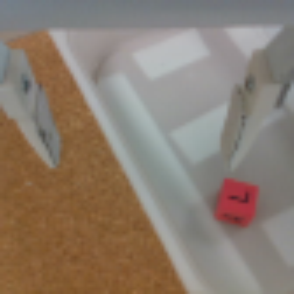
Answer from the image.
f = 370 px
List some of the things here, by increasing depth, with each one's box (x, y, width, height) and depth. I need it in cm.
red cube: [214, 178, 45, 50], 36.7 cm
white plastic tray: [52, 28, 242, 266], 46.2 cm

